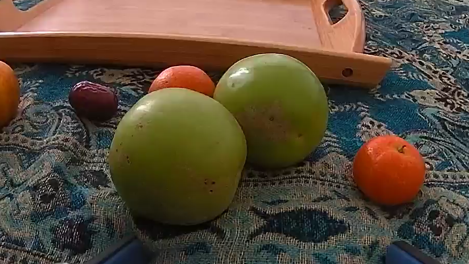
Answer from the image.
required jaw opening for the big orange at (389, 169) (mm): 34
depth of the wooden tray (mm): 343
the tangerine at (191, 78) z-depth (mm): 197
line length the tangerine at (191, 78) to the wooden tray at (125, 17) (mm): 199
